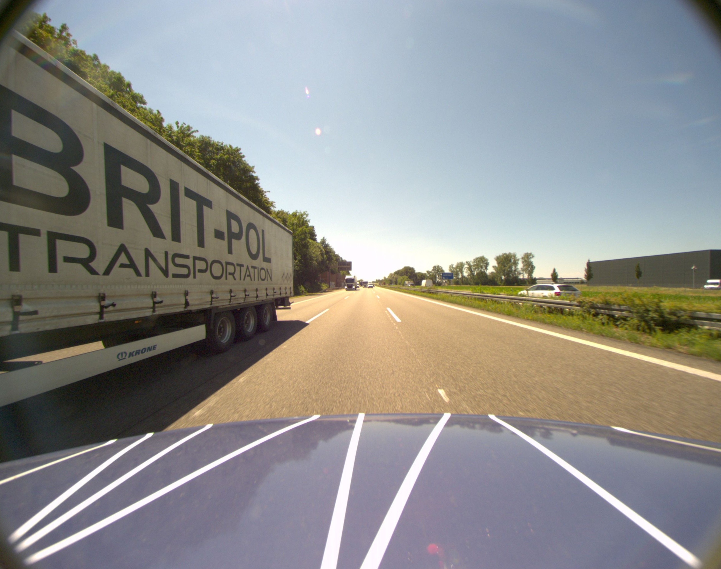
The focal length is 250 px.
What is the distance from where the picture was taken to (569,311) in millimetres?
9623

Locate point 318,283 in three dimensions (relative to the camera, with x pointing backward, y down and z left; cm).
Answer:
(-7188, -115, 1226)

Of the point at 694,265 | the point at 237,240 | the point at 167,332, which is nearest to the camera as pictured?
the point at 167,332

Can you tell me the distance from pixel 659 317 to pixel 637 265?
82586mm

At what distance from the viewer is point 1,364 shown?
8.80 ft

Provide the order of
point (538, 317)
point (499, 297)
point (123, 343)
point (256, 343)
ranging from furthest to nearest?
point (499, 297) > point (538, 317) > point (256, 343) > point (123, 343)

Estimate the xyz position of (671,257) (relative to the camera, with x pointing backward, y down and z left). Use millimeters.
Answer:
(-67533, -7872, -82479)

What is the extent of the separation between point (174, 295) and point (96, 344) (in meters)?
1.13

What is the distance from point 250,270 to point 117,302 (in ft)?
12.8

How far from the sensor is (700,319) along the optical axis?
5871 mm

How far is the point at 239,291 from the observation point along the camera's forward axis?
21.4 feet

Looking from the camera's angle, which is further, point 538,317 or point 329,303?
point 329,303

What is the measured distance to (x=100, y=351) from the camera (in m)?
3.43

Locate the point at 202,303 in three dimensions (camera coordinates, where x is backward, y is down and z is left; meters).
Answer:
(-5.06, 0.33, 3.18)

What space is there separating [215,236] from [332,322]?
21.2 ft

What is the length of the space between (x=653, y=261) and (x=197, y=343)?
109 metres

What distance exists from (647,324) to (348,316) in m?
10.5

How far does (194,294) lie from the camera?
479 centimetres

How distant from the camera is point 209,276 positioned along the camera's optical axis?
5.27m

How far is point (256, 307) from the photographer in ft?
25.2

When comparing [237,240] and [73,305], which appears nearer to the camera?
[73,305]

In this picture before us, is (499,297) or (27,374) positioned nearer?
(27,374)

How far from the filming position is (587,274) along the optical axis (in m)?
76.8
